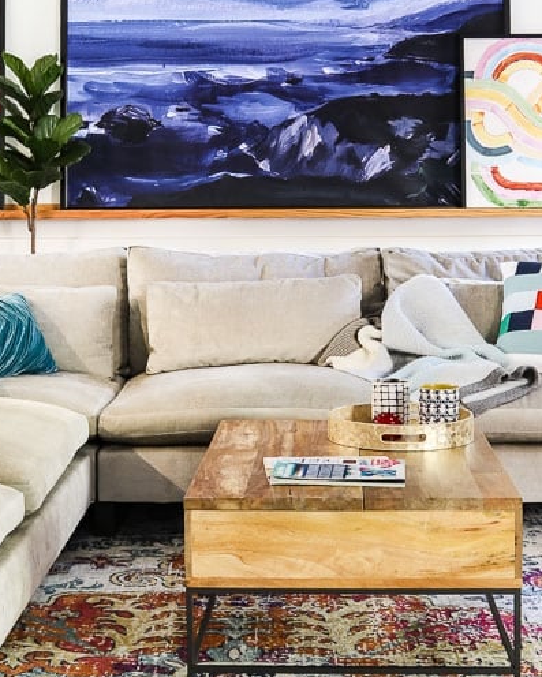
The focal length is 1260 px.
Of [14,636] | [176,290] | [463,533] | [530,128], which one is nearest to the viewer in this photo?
[463,533]

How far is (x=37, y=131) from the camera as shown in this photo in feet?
17.4

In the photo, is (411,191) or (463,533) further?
(411,191)

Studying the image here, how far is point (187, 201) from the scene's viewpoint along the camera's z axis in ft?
18.7

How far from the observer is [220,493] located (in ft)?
8.71

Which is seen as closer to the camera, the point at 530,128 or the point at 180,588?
the point at 180,588

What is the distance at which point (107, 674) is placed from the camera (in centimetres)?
282

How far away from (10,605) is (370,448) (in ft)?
3.02

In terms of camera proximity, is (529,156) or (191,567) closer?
(191,567)

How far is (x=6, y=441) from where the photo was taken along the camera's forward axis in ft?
10.5

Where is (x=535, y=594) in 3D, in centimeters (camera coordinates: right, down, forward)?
(69, 66, 334)

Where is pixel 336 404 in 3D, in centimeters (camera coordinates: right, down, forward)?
(20, 20, 388)

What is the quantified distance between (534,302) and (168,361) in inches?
49.3

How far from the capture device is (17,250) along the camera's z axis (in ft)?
18.7

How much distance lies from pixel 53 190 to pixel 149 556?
98.0 inches

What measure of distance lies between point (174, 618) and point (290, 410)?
0.89m

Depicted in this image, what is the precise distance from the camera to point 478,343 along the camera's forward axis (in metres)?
4.23

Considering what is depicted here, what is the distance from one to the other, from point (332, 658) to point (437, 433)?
59cm

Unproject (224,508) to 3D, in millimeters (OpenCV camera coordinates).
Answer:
(-95, 345, 2614)

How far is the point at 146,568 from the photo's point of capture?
3.59 m

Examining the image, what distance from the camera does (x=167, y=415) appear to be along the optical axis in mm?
3842

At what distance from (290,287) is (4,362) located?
3.28 ft

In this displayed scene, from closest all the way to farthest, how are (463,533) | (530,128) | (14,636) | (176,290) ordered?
(463,533)
(14,636)
(176,290)
(530,128)
